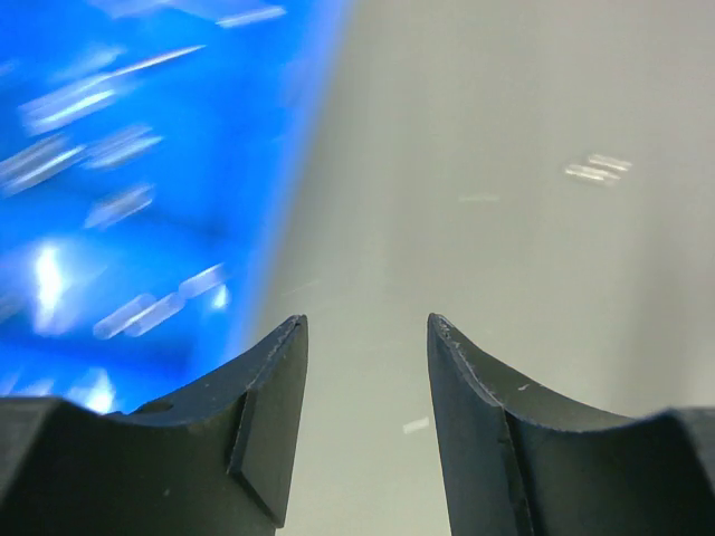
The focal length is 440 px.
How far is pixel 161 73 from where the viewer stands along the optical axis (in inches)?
11.07

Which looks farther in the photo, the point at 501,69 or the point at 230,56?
the point at 501,69

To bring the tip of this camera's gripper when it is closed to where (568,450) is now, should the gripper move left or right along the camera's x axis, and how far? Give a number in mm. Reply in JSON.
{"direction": "right", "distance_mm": 21}

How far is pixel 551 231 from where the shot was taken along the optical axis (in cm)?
36.4

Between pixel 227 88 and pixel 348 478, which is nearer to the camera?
pixel 227 88

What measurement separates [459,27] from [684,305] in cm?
32.3

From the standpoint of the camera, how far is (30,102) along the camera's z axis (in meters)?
0.264

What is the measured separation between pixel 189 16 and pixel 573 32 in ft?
0.985

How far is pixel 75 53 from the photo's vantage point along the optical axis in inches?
10.56

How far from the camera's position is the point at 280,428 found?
0.350 ft

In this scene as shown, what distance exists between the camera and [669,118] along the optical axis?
0.388 meters

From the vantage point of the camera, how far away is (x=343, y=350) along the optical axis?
12.83 inches

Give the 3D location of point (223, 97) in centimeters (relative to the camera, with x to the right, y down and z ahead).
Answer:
(-9.3, -11.5, 29.1)

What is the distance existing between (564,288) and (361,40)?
10.15 inches

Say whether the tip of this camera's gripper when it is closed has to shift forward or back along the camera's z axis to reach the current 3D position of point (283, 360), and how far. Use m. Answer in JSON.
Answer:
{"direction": "back", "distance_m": 0.043}

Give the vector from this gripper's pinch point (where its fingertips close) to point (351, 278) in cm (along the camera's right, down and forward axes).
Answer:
(-1.0, -1.2, 17.5)

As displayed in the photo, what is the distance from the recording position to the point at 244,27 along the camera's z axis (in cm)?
29.3

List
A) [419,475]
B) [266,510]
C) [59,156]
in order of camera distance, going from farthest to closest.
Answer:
[419,475] > [59,156] > [266,510]

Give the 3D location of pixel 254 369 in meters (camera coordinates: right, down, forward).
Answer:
(-0.024, 0.022, 0.096)

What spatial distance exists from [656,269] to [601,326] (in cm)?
7.7

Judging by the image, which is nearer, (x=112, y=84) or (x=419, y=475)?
(x=112, y=84)

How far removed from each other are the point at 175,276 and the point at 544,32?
1.124 feet

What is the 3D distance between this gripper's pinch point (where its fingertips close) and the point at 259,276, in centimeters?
17.5

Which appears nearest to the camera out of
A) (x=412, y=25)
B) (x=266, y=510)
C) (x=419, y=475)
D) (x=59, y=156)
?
(x=266, y=510)

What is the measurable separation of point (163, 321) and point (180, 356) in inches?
1.04

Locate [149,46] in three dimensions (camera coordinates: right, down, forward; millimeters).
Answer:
(-138, -143, 278)

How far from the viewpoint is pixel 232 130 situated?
0.967 ft
